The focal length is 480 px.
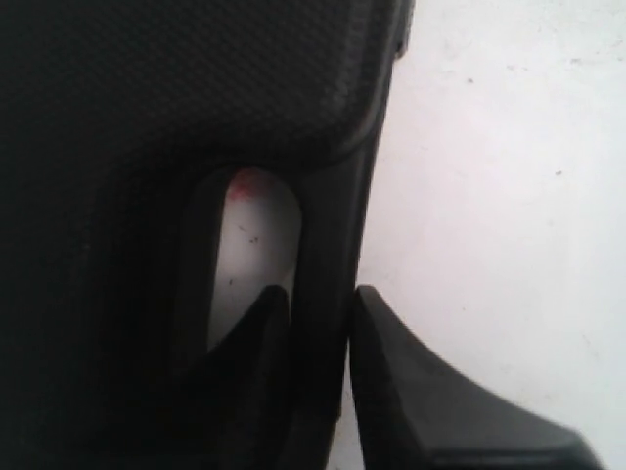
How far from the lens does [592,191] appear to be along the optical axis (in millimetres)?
131

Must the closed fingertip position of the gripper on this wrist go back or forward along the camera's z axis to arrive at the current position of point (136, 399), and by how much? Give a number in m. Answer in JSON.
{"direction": "back", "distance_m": 0.024}

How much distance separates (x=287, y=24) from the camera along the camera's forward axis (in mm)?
78

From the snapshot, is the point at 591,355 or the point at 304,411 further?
the point at 591,355

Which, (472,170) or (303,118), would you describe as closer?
(303,118)

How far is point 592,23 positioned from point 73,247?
0.436 ft

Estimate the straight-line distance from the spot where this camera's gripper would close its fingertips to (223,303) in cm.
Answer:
3.7

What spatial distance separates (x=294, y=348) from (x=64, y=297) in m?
0.047

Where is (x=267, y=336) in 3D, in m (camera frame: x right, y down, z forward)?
(-0.008, 0.023, 0.090)

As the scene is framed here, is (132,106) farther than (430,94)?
No

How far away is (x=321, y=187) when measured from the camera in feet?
0.328

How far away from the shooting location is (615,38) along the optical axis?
125 millimetres

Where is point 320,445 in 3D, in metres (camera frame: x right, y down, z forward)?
(0.002, 0.052, 0.111)

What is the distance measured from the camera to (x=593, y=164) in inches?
5.12

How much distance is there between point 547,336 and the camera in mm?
138

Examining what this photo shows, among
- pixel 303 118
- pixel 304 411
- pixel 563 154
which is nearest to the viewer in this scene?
pixel 303 118

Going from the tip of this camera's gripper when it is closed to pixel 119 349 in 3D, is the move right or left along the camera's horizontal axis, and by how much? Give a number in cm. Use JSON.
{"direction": "left", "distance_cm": 3.8}

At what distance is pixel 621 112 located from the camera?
128 millimetres

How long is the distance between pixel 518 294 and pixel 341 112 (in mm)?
87

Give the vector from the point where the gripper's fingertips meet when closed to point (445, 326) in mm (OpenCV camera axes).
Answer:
(37, -2, 19)

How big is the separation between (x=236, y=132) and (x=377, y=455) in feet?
0.182

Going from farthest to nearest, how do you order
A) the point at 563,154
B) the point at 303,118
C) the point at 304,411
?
the point at 563,154 > the point at 304,411 > the point at 303,118

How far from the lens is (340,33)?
0.252 feet

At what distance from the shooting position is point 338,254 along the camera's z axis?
103 mm

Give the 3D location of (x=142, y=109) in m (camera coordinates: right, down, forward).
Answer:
(-0.028, -0.018, 0.081)

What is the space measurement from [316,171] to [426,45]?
0.188 feet
